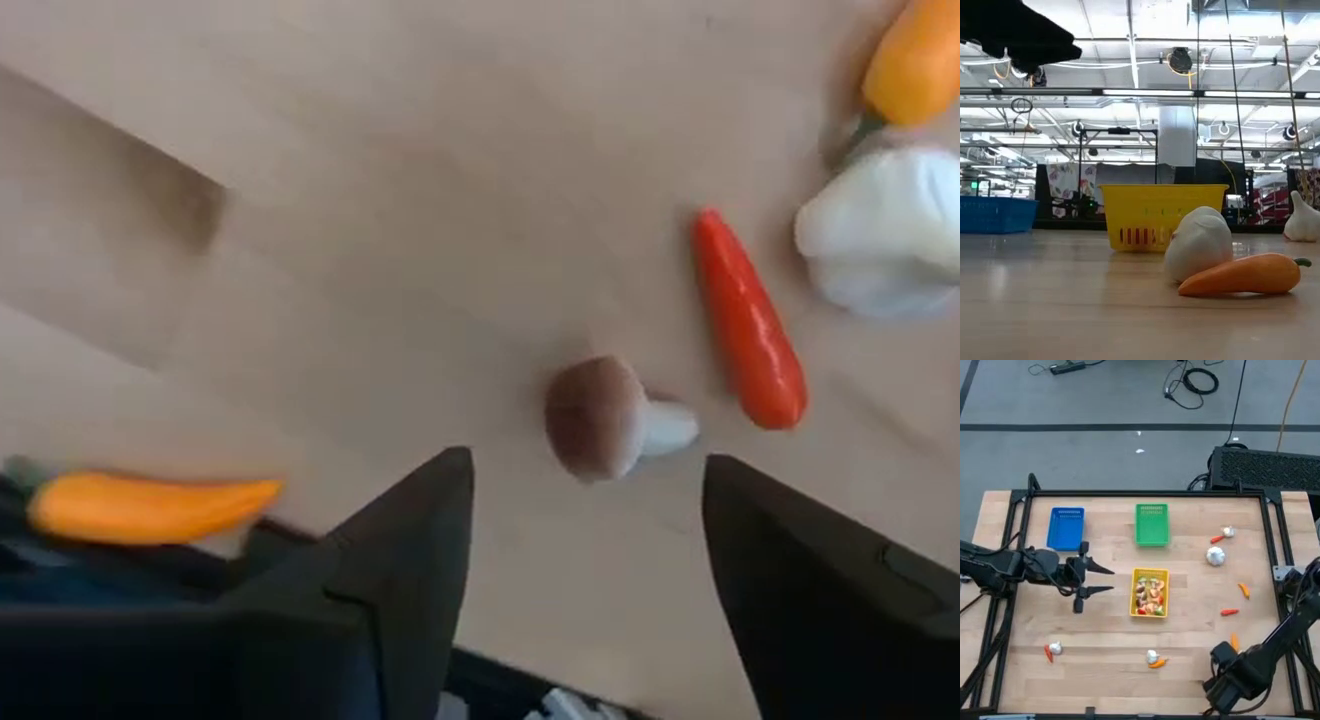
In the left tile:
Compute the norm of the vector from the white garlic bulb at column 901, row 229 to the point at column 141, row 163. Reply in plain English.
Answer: That's roughly 14.6 cm.
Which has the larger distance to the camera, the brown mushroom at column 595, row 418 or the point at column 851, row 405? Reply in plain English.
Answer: Farther: the point at column 851, row 405
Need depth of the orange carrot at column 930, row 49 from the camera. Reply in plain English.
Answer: Roughly 11.0 cm.
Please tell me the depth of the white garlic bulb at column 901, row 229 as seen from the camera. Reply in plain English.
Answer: Roughly 11.6 cm from the viewpoint.
